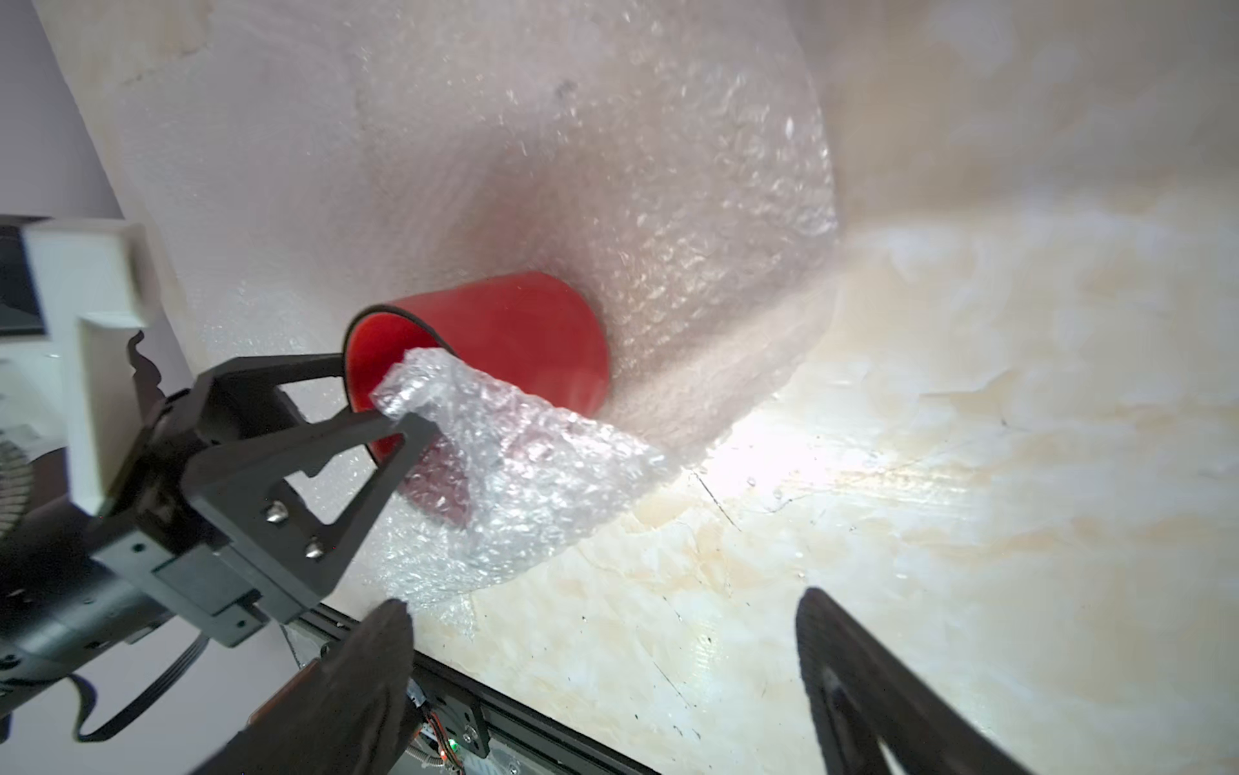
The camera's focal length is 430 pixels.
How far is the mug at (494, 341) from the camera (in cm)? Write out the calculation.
True size ≈ 11.3 cm
Edges: (345, 339), (607, 344)
Apparent size = √((607 − 345)² + (344 − 339)²) = 262 px
Depth = focal length × true size / apparent size = 430 × 11.3 / 262 = 18.5 cm
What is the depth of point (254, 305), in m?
0.35
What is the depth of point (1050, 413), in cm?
14.5
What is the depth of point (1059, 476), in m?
0.15
